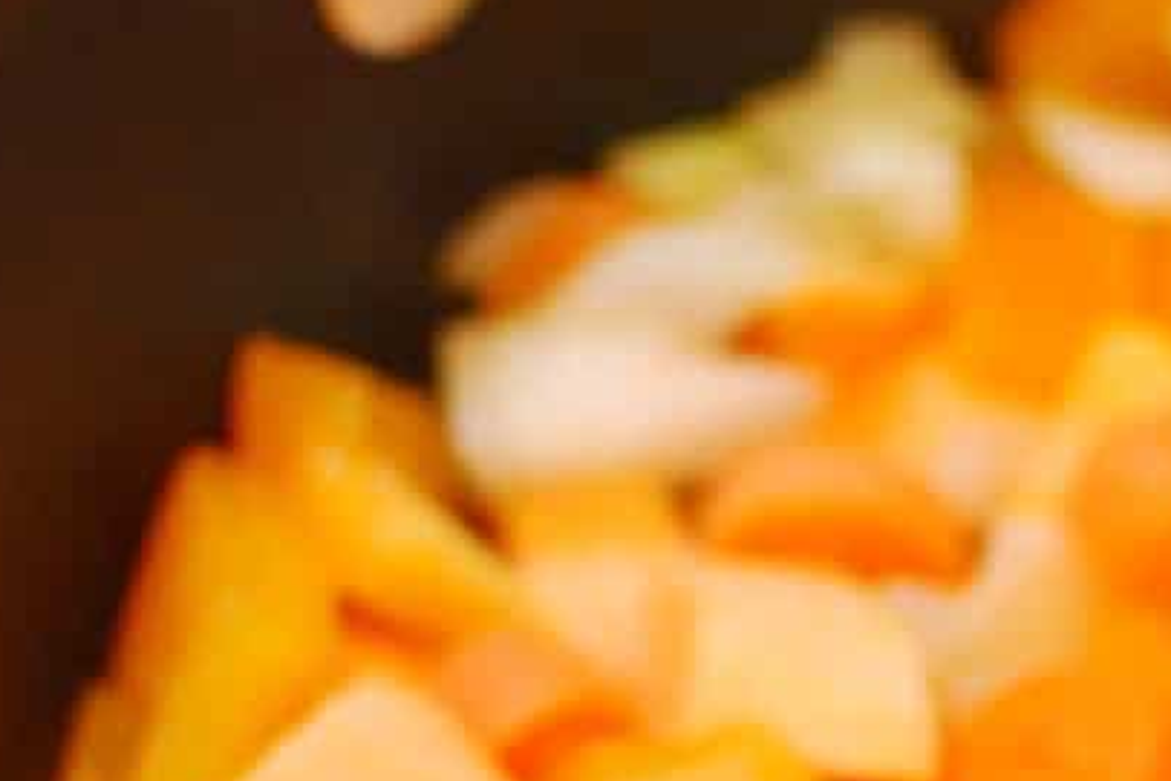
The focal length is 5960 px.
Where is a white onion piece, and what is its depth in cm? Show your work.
Location: (607, 402)
Edge pixels: (439, 393), (820, 404)
Size in the image = √((820 − 439)² + (404 − 393)²) = 381 px
Actual size ≈ 2.7 cm
Distance from the camera = focal length × actual size ÷ size in the image = 5960 × 2.7 ÷ 381 = 42.2 cm
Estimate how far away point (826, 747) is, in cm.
40.2
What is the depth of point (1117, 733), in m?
0.403
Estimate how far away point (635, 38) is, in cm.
42.6
